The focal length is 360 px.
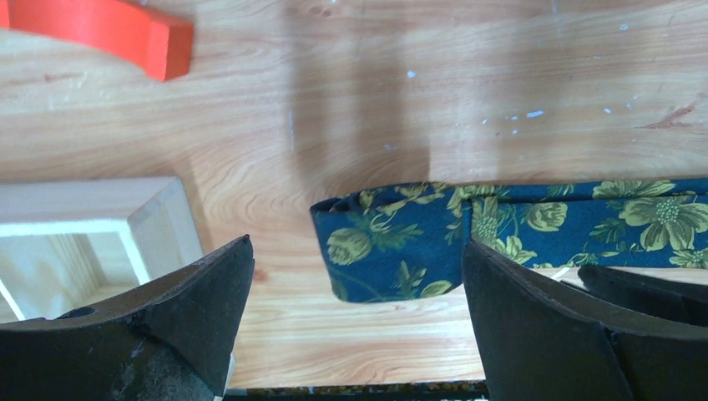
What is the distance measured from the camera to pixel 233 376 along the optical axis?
0.292 metres

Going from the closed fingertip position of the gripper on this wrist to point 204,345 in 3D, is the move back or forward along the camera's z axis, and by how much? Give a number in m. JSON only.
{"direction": "back", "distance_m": 0.048}

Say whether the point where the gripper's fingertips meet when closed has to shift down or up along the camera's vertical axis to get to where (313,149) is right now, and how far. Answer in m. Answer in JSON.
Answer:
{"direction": "up", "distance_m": 0.048}

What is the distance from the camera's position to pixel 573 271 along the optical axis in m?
0.236

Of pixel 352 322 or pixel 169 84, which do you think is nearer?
pixel 169 84

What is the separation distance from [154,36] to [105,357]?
5.76 inches

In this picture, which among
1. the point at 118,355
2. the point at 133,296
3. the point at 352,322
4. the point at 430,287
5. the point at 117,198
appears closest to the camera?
the point at 118,355

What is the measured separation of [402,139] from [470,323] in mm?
148

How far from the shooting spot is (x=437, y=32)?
0.176 meters

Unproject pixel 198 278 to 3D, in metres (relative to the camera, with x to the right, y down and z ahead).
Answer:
(-0.044, 0.020, 0.098)

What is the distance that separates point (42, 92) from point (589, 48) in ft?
0.941

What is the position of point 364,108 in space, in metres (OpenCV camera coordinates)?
(0.002, -0.051, 0.193)

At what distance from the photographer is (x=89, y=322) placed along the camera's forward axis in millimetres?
63

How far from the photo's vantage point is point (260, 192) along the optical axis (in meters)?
0.217

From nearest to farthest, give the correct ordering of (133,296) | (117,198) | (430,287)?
(133,296) < (430,287) < (117,198)

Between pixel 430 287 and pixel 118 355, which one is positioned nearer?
pixel 118 355

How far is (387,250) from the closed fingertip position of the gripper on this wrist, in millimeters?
24

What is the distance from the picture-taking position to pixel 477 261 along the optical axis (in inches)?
5.15

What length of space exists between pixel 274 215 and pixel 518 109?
0.153 m

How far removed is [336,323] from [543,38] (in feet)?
0.716

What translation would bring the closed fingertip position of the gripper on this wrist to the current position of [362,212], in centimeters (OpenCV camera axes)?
(0.2, -1.3, 1.5)

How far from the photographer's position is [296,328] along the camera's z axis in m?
0.267

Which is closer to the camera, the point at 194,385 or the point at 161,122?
the point at 194,385

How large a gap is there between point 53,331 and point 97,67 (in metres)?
0.186

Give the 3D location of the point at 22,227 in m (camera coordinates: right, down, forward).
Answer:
(-0.159, 0.011, 0.168)

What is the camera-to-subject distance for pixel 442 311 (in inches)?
10.09

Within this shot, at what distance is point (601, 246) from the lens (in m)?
0.214
